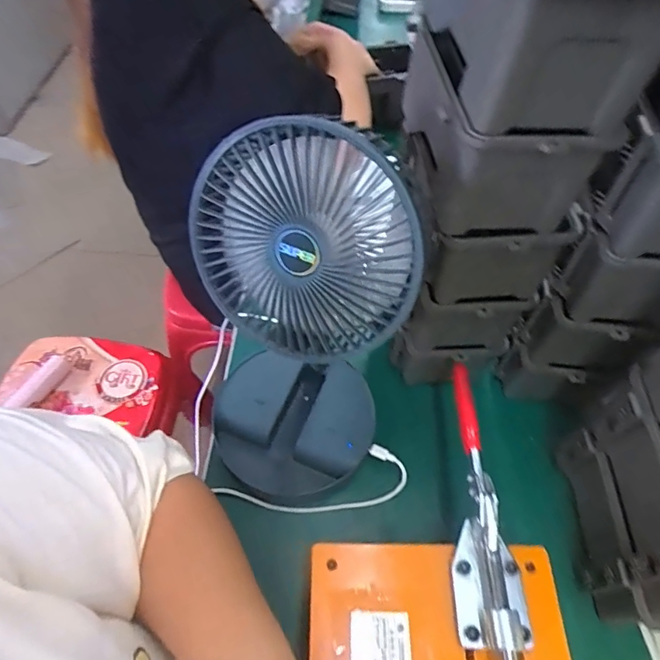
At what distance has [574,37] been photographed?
0.738 feet

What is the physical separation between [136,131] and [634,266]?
0.662 metres

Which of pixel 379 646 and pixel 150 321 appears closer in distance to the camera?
pixel 379 646

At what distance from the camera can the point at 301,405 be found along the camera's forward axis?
0.509 metres

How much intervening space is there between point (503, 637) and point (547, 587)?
0.233ft

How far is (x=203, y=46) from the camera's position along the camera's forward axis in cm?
53.0

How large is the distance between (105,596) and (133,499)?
0.197ft

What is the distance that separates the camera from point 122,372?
80.6 centimetres

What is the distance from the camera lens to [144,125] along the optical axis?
680 millimetres

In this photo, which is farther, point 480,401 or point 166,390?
point 166,390

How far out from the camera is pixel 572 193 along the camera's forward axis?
0.304 metres

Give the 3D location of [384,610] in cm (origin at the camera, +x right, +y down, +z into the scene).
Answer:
(3.9, 20.0, 33.8)

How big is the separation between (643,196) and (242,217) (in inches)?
10.08

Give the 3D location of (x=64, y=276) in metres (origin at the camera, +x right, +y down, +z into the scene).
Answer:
(-0.864, -0.175, 1.542)

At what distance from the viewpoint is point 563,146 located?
26.1 cm

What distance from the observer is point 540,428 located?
49.5 centimetres

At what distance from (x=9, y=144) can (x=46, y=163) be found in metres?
0.137

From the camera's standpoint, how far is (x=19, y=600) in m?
0.228

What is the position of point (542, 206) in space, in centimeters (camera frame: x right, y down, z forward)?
(13.9, -8.1, 31.1)

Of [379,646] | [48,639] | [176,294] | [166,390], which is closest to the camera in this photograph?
[48,639]

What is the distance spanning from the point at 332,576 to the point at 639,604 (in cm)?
22.1

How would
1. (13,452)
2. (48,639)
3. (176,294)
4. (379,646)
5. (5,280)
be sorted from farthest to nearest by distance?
(5,280), (176,294), (379,646), (13,452), (48,639)

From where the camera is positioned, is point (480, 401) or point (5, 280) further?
point (5, 280)
